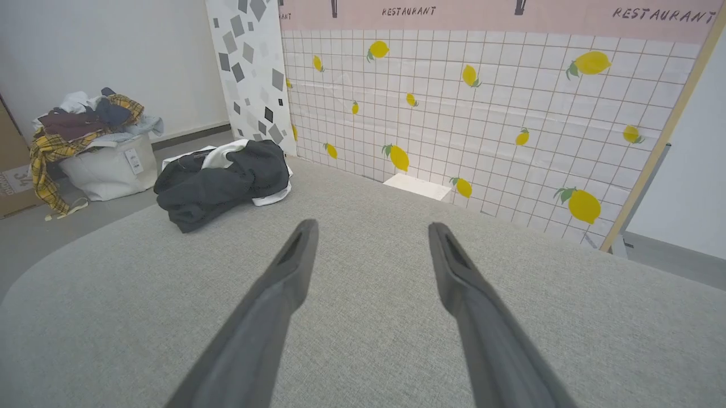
what depth is point (188, 341) at
Roughly 24.9 centimetres.
Which lies at a shorter distance from the camera: point (674, 277) or point (621, 246)?
Point (674, 277).
At what distance from the camera does point (595, 123) appear?
Roughly 66.0 centimetres.
Depth of point (200, 215) from the viewer?
Roughly 37.4 centimetres.
Judge whether point (569, 161) lies more than 30 centimetres away from the camera. Answer yes or no.
Yes.
Please tell me the depth of point (539, 124) as seen from the camera.
Roughly 73.4 centimetres.
What distance separates point (200, 215) from point (188, 341)?
Roughly 17.6 centimetres.
